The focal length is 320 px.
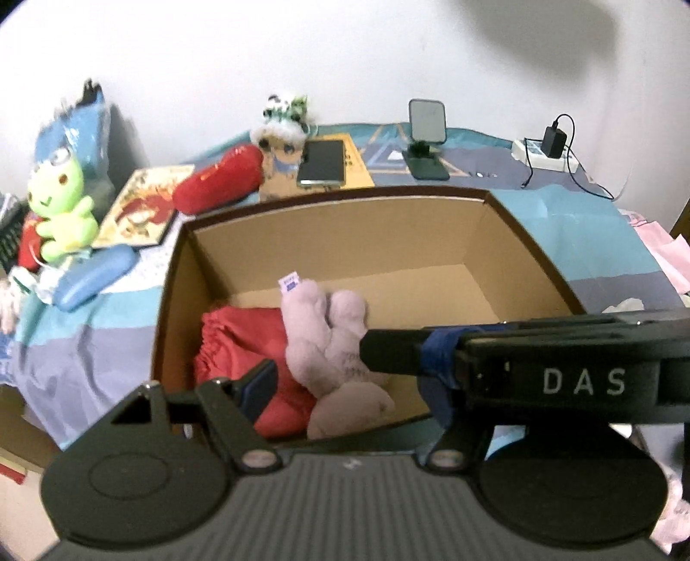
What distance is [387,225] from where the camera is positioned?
1.091ft

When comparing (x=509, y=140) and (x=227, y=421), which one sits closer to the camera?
(x=227, y=421)

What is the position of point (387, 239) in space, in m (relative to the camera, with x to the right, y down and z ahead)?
(0.034, -0.051, 0.344)

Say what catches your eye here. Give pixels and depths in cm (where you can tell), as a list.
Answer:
- green frog plush [61,207]
- red cushion [220,177]: 43.6 cm
- open brown cardboard box [431,203]: 32.3 cm
- crumpled red cloth [242,341]
- pale pink plush toy [332,341]: 25.0 cm
- patterned bedspread [561,233]: 44.8 cm

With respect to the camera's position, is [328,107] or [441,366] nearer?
[441,366]

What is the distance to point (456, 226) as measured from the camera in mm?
348

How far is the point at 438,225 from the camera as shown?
1.128ft

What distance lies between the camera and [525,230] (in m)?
0.27

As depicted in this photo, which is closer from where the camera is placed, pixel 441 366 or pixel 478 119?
pixel 441 366

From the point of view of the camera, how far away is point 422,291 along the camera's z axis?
1.185ft

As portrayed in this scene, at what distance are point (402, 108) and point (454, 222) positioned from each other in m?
0.38

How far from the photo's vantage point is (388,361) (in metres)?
0.12

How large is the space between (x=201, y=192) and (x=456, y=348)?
1.483ft

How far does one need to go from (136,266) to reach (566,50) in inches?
37.14

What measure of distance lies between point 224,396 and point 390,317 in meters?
0.26

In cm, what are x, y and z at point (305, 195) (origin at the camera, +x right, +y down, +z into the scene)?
(-4.8, -8.6, 29.3)

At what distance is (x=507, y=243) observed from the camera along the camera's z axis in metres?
0.30

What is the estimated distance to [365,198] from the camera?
0.31 meters
